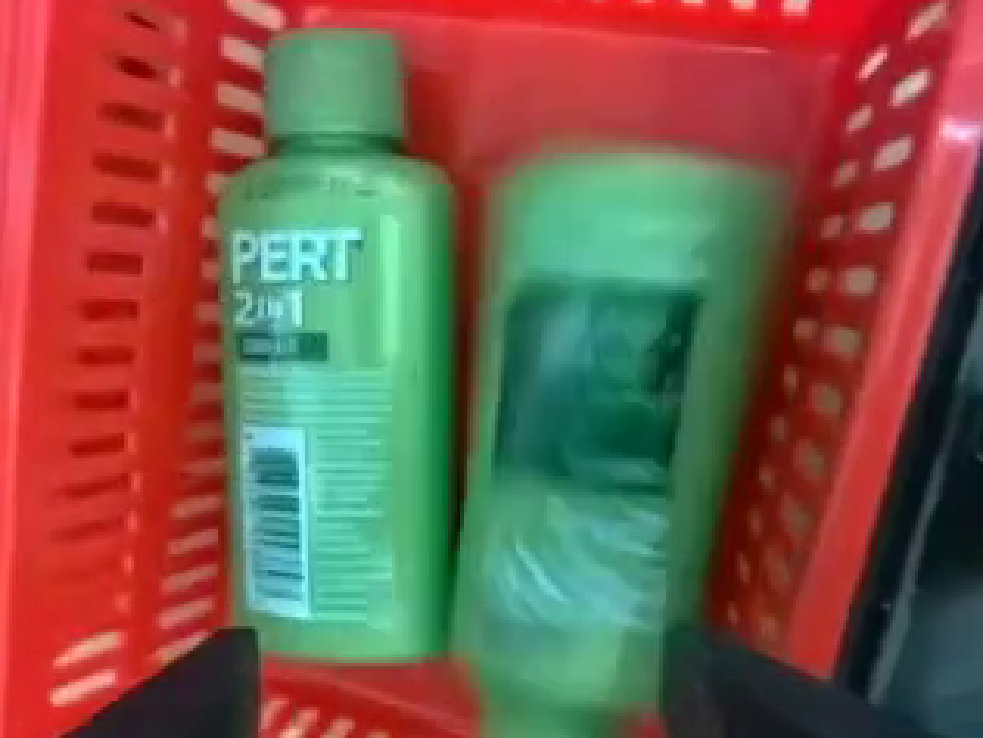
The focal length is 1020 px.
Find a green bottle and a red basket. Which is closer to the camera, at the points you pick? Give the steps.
Green bottle: pixel (577, 456), depth ~ 14.1 cm
Red basket: pixel (860, 328), depth ~ 10.7 cm
Comparison: 10.7 < 14.1
Closer: red basket
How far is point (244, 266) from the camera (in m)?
0.156
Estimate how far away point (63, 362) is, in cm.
15.0
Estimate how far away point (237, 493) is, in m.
0.163
